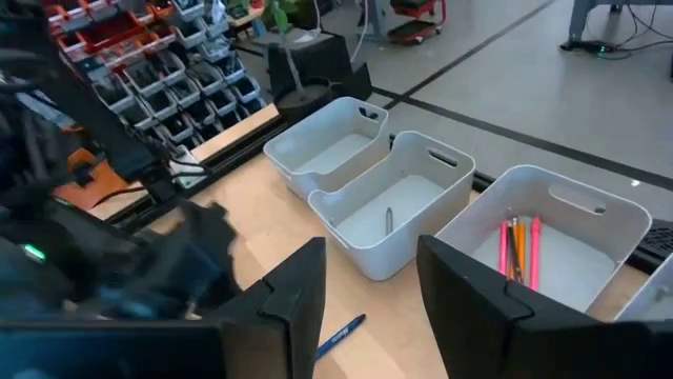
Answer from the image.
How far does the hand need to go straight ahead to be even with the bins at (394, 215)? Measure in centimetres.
36.3cm

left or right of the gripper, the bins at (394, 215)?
Right

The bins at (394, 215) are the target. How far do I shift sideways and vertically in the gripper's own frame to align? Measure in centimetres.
7.3cm to the right, 15.4cm down

